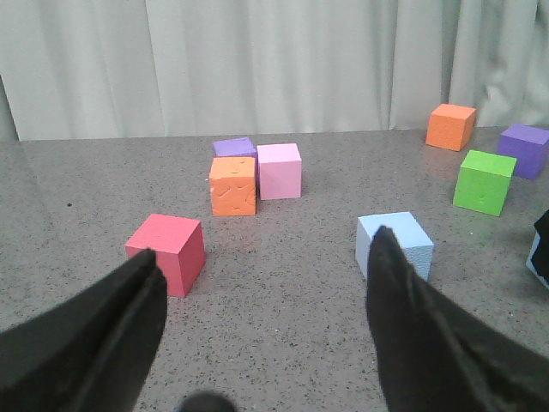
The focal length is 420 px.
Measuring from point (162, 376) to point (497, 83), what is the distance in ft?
2.50

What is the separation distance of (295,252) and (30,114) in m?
0.63

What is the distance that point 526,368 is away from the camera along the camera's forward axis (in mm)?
65

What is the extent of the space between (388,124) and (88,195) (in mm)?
558

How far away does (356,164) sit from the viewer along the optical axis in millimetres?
710

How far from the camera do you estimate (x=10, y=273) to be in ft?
1.63

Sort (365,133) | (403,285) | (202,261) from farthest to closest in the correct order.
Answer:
(365,133)
(202,261)
(403,285)

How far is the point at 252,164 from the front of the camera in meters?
0.58

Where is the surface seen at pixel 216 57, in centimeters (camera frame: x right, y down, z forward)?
(-10.6, -23.6, 76.7)

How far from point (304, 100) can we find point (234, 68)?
0.14 metres

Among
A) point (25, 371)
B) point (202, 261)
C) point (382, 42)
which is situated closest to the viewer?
point (25, 371)

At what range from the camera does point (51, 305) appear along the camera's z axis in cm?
44.8

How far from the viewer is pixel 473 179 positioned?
0.56m

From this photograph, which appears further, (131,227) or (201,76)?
(201,76)

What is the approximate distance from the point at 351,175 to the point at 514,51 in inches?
15.32

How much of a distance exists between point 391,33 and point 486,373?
30.26 inches

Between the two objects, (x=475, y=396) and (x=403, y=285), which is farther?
(x=403, y=285)

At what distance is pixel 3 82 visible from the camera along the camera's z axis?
79.5 centimetres

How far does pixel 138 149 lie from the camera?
0.79 m

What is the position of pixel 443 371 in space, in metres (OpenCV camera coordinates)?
(0.030, 0.033, 0.076)

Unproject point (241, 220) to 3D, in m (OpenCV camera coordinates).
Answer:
(-0.046, 0.045, 0.574)

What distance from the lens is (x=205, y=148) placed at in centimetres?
78.4

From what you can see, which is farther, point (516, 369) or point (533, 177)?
point (533, 177)
